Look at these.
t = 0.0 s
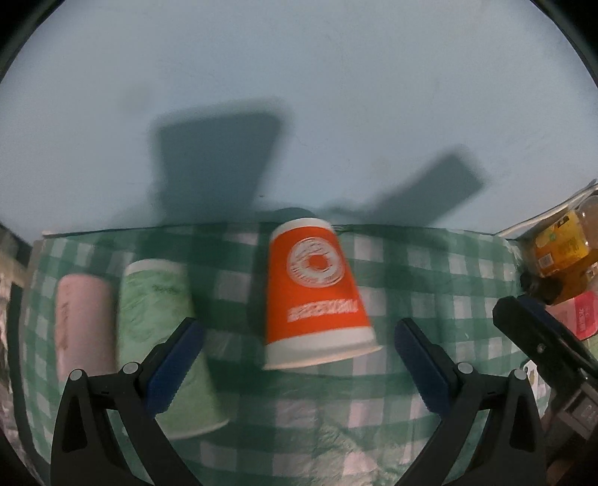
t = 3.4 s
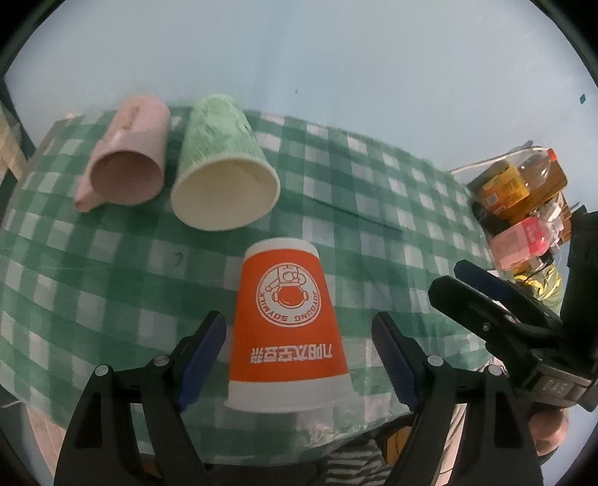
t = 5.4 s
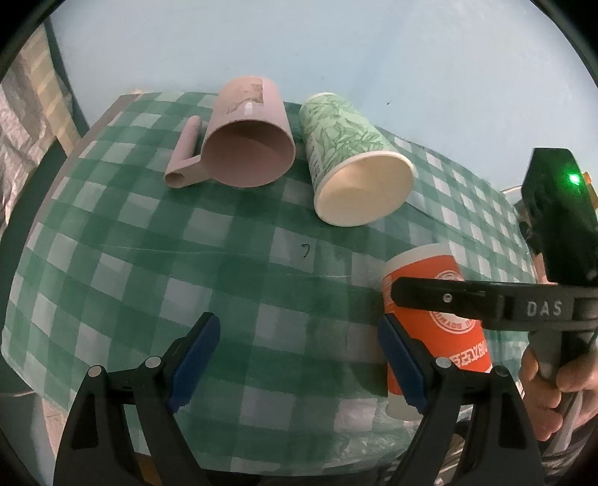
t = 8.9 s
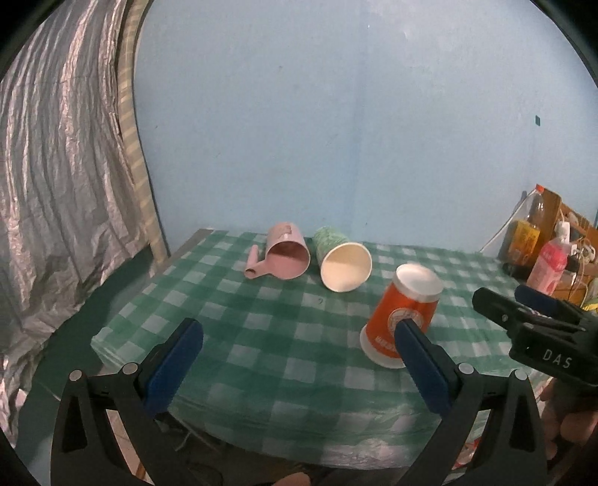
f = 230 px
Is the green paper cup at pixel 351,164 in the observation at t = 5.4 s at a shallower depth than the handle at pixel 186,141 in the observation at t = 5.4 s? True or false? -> true
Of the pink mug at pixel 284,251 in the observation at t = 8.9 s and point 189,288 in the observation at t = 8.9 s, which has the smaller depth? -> point 189,288 in the observation at t = 8.9 s
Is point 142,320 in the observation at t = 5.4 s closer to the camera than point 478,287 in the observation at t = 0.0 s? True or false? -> true
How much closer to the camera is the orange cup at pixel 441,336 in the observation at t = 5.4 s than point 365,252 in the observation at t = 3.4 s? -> 14.4 cm
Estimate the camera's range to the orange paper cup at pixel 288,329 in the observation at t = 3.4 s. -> 11.5 cm
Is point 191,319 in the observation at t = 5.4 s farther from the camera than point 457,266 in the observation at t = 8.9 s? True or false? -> false
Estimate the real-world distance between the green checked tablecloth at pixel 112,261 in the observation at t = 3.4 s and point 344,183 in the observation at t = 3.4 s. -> 27.7 cm
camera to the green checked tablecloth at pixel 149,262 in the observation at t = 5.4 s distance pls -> 15.0 cm
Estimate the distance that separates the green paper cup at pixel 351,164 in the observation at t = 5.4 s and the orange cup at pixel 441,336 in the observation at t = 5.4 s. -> 12.3 cm
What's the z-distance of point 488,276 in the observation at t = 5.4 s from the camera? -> 24.7 cm
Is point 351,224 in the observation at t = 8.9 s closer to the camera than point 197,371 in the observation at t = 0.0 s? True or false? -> false
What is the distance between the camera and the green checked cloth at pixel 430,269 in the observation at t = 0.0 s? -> 23.7 cm
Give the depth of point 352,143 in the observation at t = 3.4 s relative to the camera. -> 32.7 cm
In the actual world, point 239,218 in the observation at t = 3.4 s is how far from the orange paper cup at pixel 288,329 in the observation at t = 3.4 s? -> 12.3 cm
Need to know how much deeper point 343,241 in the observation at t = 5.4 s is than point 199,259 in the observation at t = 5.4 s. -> 3.8 cm
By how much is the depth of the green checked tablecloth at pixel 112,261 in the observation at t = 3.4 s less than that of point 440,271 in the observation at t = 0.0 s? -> 8.2 cm
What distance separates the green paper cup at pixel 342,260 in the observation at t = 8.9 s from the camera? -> 39.2 cm
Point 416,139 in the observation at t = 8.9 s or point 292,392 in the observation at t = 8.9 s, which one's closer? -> point 292,392 in the observation at t = 8.9 s
